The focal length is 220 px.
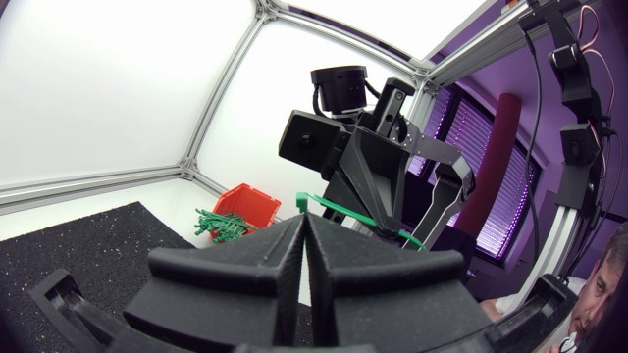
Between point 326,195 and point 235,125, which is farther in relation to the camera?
point 235,125

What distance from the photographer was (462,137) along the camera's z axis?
2.38 m

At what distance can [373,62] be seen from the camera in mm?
773

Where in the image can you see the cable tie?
[338,208]

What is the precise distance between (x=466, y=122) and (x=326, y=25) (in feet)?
8.59

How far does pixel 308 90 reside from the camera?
2.611 feet

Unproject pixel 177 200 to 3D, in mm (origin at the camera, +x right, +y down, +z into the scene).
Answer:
(-398, 127, 605)

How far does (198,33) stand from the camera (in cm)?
55.3

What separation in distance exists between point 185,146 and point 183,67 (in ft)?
1.10

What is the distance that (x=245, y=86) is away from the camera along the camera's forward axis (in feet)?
2.66

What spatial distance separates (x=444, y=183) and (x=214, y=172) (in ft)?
2.57

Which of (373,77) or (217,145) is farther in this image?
(217,145)

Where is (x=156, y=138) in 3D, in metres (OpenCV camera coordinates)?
(-0.480, -0.068, 0.605)

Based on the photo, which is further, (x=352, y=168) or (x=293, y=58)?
(x=293, y=58)

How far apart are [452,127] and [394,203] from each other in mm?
2960

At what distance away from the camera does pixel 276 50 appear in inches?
31.35

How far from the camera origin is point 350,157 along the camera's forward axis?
0.15m

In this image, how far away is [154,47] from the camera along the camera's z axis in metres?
0.42
